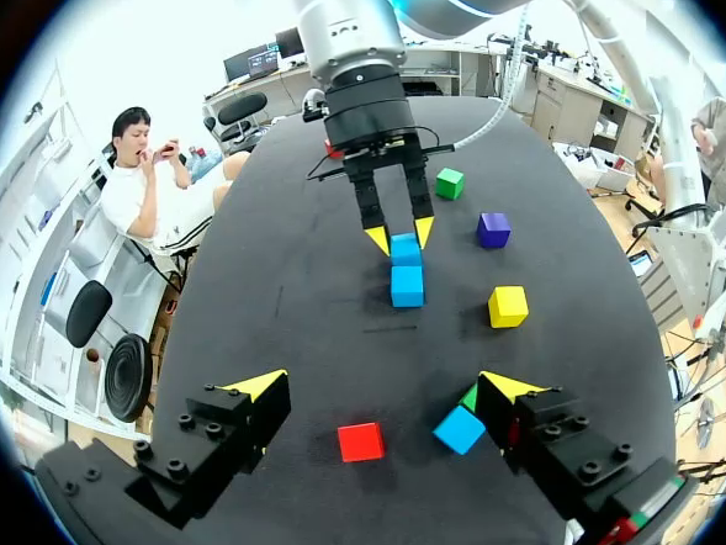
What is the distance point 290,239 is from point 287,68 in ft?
7.98

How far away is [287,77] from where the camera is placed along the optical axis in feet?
6.70

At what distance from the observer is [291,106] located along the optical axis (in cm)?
232.7

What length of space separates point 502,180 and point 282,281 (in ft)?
1.19

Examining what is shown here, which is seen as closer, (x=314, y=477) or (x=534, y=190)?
(x=314, y=477)

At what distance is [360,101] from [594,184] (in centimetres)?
209.0

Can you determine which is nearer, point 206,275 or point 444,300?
point 444,300

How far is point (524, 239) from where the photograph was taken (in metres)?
0.29

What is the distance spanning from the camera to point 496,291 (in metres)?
0.22

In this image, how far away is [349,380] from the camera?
0.749 feet

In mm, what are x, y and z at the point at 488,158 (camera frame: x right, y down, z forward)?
(221, -208, 395)

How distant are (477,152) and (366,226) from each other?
30.4cm

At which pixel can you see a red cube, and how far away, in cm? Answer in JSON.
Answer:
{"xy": [360, 442], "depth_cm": 16.9}

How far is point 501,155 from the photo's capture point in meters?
0.40

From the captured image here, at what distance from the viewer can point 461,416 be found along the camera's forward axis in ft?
0.55

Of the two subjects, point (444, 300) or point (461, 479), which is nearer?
point (461, 479)

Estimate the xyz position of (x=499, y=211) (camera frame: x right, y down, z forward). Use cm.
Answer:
(18.8, -8.7, 31.9)

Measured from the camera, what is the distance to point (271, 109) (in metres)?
2.33
